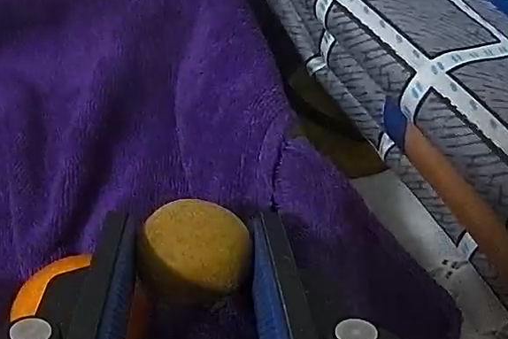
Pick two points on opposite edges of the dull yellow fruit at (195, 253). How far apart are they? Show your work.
Real size ≈ 2.2 cm
Edges: (195, 199), (195, 303)
Size in the image = 303 - 199 = 104 px
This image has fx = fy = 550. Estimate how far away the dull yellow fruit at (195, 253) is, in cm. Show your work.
Depth = focal length * real size / size in the image = 550 * 2.2 / 104 = 11.6 cm
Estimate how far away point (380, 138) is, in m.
0.16
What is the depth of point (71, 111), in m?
0.21
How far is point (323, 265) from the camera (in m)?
0.12
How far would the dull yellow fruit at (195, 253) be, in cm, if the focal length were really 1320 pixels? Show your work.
Depth = focal length * real size / size in the image = 1320 * 2.2 / 104 = 27.9 cm
